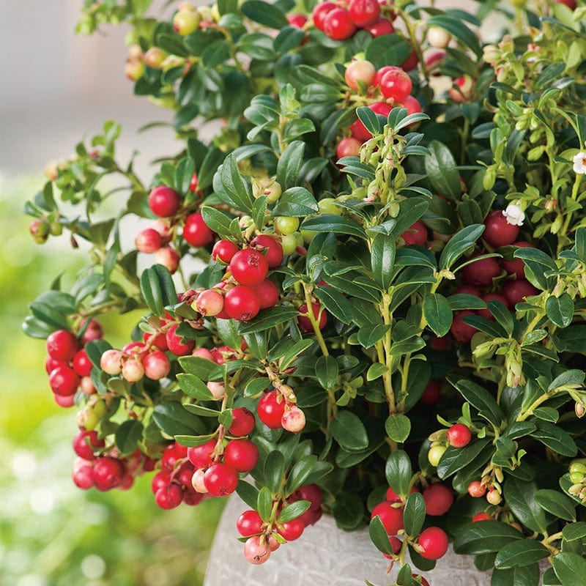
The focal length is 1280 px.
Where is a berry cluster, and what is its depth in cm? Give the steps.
Location: (277, 526)
Endpoints: (244, 548), (322, 494)
Apparent size = √((322 − 244)² + (548 − 494)²) = 95 px
Actual size ≈ 2.4 cm
Distance = focal length × actual size ÷ apparent size = 1280 × 2.4 ÷ 95 = 32.3 cm
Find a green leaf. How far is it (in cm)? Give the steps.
Location: (485, 538)
Endpoints: (453, 543), (521, 533)
Apparent size = √((521 − 453)² + (543 − 533)²) = 69 px
Actual size ≈ 1.7 cm
Distance = focal length × actual size ÷ apparent size = 1280 × 1.7 ÷ 69 = 31.5 cm
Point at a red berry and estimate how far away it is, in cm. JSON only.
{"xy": [249, 266], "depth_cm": 29.7}
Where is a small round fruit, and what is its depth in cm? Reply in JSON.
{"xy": [499, 230], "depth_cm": 33.4}
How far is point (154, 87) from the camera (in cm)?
42.6
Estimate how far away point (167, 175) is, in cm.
36.2
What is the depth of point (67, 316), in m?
0.378
